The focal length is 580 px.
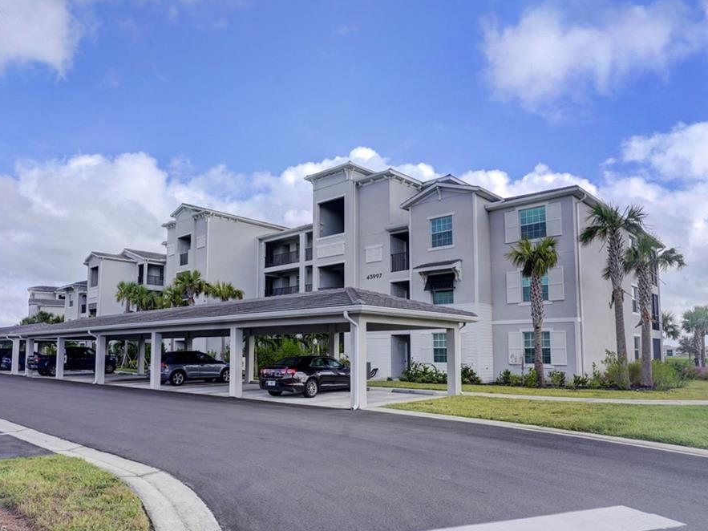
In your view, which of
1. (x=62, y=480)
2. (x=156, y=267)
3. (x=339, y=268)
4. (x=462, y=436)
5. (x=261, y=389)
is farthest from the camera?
(x=156, y=267)

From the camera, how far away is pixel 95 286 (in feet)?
183

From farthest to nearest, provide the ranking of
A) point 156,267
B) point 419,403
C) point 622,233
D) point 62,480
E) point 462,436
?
point 156,267, point 622,233, point 419,403, point 462,436, point 62,480

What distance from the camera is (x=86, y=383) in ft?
97.1

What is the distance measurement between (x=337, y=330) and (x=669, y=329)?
5336 centimetres

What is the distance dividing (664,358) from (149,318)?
109 ft

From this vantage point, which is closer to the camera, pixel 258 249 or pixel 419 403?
pixel 419 403

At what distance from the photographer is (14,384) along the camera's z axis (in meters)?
28.3

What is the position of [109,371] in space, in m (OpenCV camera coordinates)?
(-16.42, 7.13, 39.30)

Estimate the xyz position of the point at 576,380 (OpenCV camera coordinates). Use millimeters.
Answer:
(9865, 5110, 25721)

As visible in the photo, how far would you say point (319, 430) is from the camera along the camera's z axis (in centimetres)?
1245

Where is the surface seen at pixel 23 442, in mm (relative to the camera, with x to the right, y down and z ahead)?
(-6335, 3391, 11257)

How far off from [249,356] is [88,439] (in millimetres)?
16297

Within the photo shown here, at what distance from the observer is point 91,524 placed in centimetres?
574

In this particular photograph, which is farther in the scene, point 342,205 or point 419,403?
point 342,205

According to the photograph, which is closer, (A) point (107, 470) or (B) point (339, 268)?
(A) point (107, 470)

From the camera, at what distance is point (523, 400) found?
18664mm

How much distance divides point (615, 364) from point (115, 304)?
150 feet

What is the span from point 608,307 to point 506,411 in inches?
652

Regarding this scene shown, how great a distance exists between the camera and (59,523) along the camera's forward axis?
5728 millimetres

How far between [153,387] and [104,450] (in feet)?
51.5

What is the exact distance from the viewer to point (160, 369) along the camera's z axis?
26479mm

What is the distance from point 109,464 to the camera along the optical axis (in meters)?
9.06
